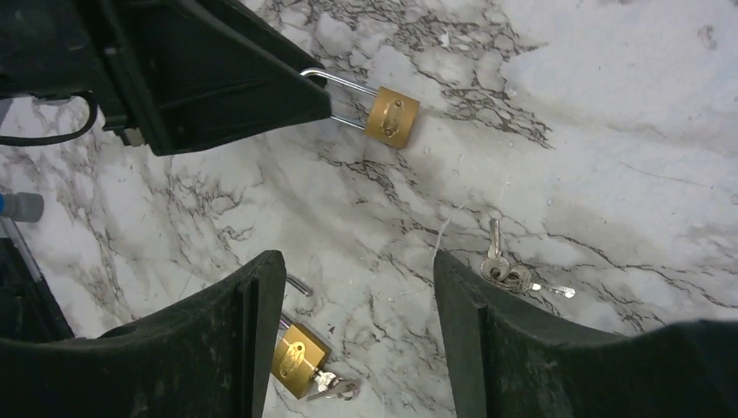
How far forward must the end effector still travel before its fingertips draw level with the key at <495, 266> (cm)? No need to be exact.
Something like 3 cm.
Does the padlock at <300, 352> lie on the left-hand or right-hand side of the gripper?
Left for the padlock at <300, 352>.
Tell me the sideways distance I'd have to cover to line up with the key at <495, 266>. Give it in cm. No need to be exact.
7 cm right to line up with the key at <495, 266>.
